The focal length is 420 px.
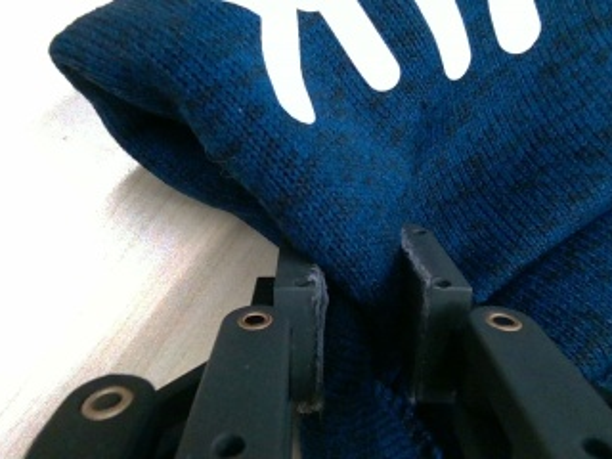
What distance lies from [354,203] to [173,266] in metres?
0.05

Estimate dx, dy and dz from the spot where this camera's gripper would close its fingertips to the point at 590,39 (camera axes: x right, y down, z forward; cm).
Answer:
(7.3, -6.5, 0.8)

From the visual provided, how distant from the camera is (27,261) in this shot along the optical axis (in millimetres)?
101

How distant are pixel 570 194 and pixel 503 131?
2.5 cm

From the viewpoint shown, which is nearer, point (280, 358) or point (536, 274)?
point (280, 358)

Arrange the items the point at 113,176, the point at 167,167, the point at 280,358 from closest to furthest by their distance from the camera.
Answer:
the point at 280,358
the point at 167,167
the point at 113,176

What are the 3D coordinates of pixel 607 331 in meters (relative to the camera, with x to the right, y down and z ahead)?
(0.070, 0.024, 0.094)

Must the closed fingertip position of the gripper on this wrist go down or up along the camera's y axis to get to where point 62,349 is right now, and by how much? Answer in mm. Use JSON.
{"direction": "down", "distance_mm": 21}

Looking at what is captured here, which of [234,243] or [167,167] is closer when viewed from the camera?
[167,167]

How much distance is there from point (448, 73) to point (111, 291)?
107 mm

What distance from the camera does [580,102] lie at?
0.378ft

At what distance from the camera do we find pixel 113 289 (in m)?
0.10

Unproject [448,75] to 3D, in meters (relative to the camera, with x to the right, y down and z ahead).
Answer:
(0.040, -0.043, 0.115)

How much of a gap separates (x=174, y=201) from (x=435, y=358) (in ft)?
0.25

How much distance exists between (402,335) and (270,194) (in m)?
0.04

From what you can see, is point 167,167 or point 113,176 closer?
point 167,167

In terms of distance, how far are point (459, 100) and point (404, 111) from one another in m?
0.02

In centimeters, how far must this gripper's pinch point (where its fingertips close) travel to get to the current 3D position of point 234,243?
3.3

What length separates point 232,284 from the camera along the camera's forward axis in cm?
11.3

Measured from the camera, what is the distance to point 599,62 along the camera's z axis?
119mm

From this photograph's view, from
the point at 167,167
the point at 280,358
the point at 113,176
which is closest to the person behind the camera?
the point at 280,358

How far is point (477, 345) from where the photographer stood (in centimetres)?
6.6

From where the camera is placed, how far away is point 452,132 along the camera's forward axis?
11.4cm

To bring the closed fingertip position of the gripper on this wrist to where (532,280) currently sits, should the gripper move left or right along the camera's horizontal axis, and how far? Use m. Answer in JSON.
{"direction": "right", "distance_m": 0.045}

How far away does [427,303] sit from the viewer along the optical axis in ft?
0.24

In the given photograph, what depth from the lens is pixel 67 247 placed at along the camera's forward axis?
0.342 feet

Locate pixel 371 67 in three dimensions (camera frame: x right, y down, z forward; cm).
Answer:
(1.6, -4.0, 10.2)
